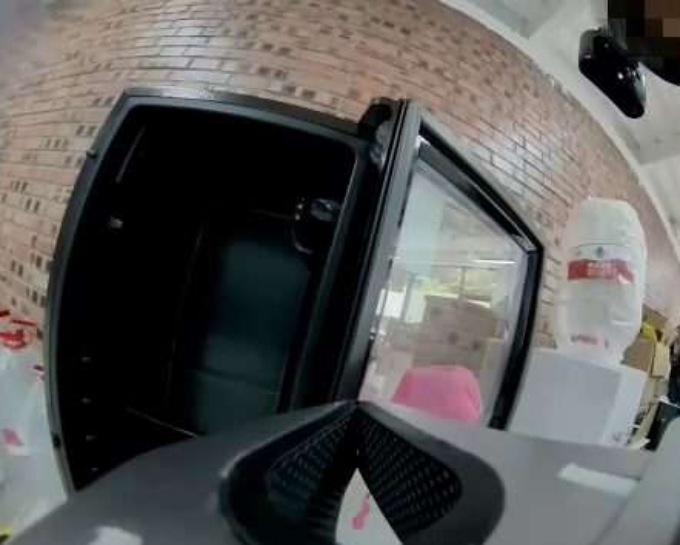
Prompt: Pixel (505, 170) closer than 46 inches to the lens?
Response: Yes.

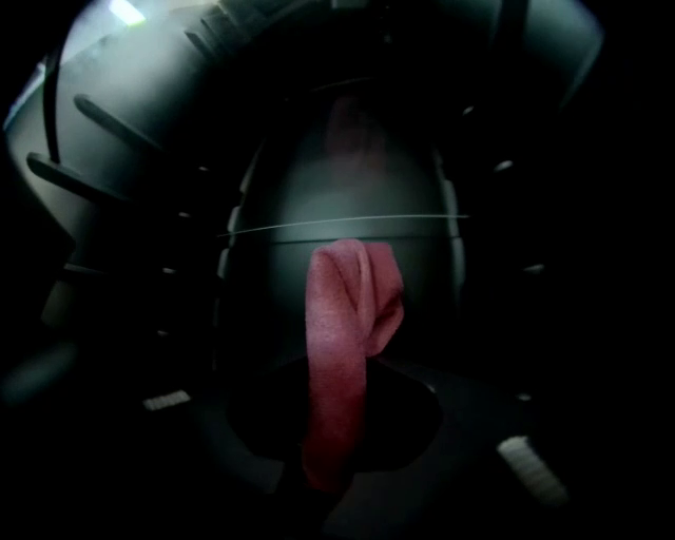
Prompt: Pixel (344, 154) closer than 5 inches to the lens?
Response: No.

